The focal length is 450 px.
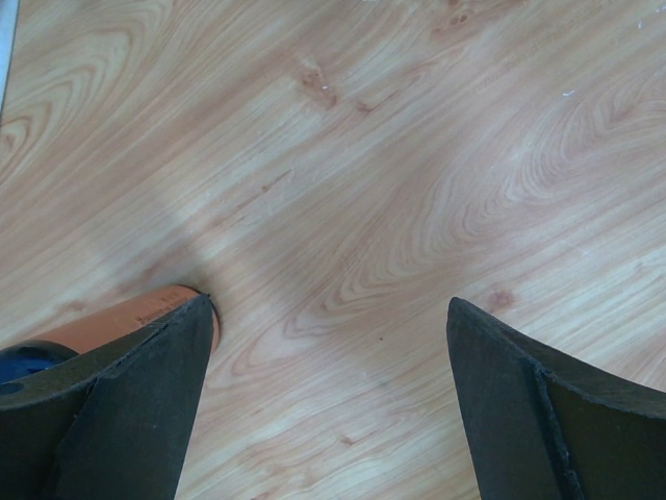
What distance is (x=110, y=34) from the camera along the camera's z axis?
0.278 metres

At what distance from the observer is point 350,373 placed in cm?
28.4

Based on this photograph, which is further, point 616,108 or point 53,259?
point 53,259

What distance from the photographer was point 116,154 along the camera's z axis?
0.284 m

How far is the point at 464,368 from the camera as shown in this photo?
0.130 meters

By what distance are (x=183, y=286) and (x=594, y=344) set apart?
0.834ft

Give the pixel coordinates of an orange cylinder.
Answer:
(128, 322)

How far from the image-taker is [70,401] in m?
0.068

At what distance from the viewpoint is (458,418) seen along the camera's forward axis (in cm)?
28.1

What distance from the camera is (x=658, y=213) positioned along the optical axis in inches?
10.26

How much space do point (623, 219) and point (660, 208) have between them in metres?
0.021

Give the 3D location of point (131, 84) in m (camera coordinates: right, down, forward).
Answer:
(-0.125, -0.103, 0.279)

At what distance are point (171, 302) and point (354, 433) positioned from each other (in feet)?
0.465

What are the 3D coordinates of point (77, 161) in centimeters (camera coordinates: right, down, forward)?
(-16.4, -5.6, 28.6)

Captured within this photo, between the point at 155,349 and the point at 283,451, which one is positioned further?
the point at 283,451

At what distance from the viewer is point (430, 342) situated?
278 millimetres

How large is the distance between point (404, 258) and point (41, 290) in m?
0.239

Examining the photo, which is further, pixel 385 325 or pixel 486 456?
pixel 385 325
